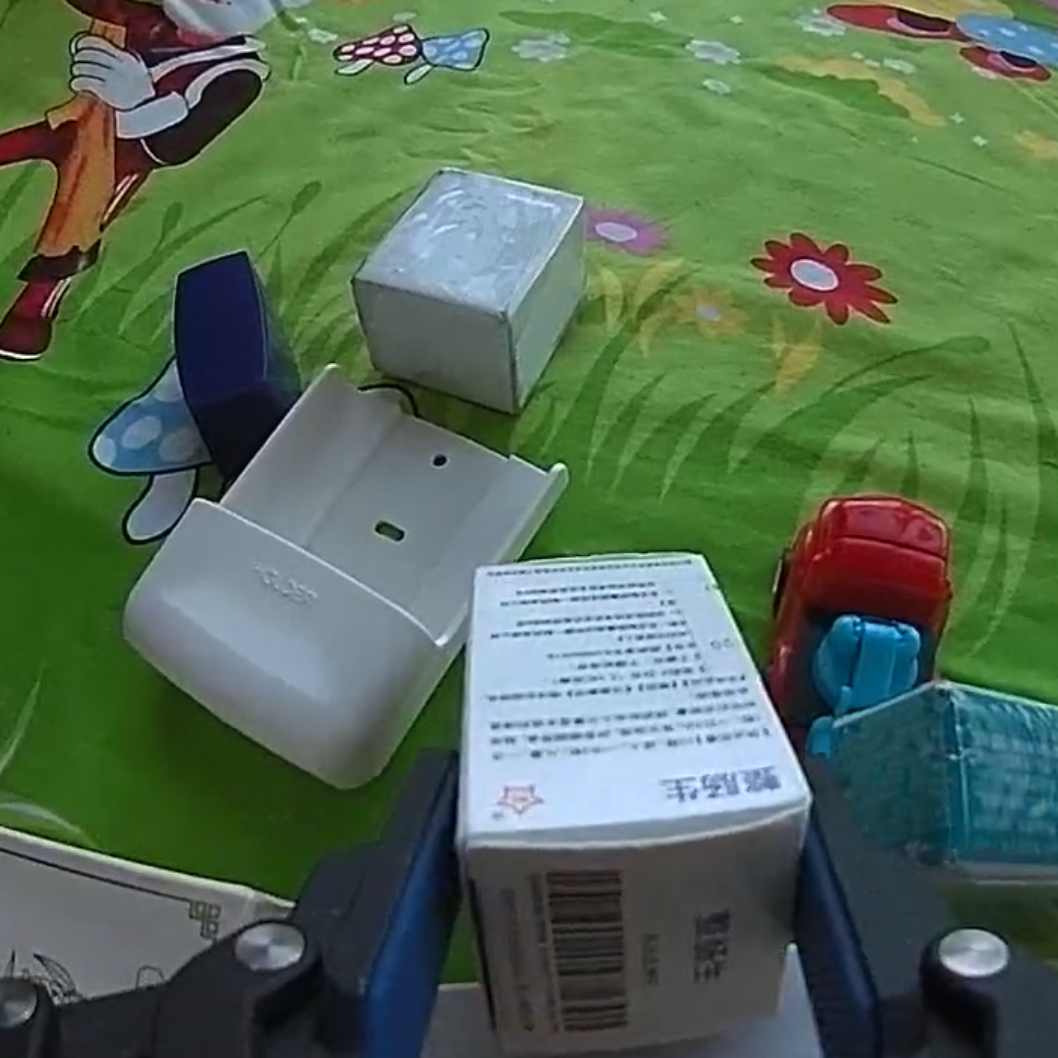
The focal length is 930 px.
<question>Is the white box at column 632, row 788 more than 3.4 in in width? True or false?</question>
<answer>False.</answer>
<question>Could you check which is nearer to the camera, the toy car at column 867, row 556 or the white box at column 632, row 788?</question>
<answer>The white box.</answer>
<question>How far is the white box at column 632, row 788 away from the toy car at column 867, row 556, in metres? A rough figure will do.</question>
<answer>0.08 m.</answer>
